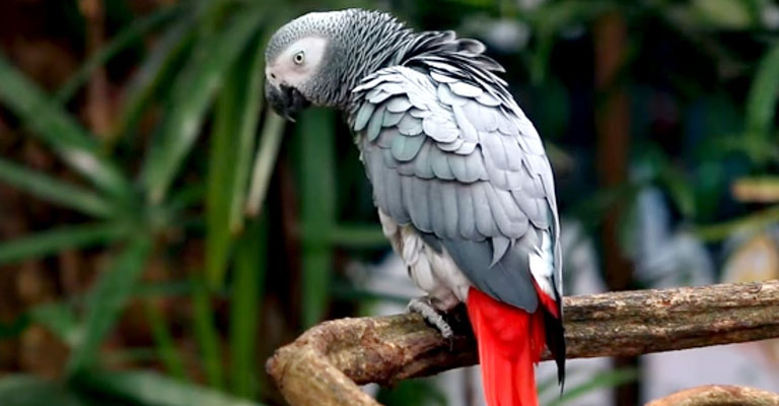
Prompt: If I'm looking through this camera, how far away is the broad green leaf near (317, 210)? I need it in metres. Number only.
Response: 1.35

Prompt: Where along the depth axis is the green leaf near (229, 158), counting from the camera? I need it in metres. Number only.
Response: 1.32

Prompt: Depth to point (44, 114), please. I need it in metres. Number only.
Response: 1.42

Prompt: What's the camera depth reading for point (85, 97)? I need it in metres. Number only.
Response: 1.63

